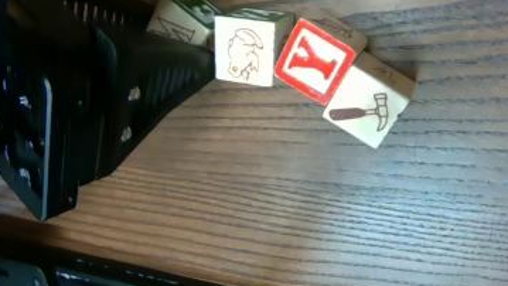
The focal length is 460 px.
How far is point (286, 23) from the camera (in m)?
0.222
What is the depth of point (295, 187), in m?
0.274
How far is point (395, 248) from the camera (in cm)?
26.9
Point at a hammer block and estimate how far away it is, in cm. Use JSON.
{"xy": [374, 94], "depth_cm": 20.4}
